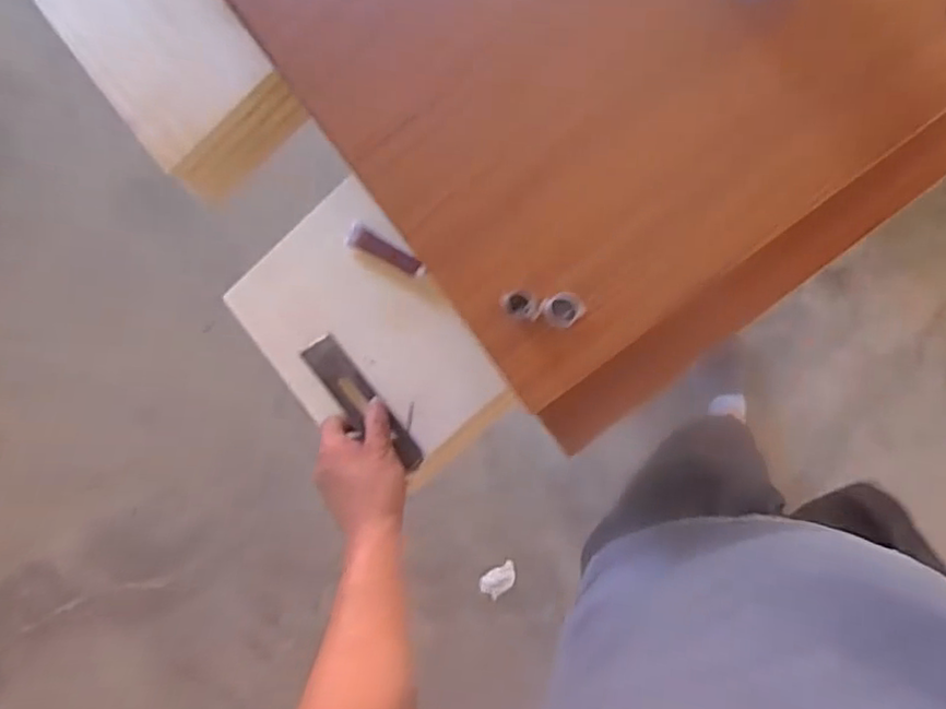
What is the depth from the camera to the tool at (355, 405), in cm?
67.4
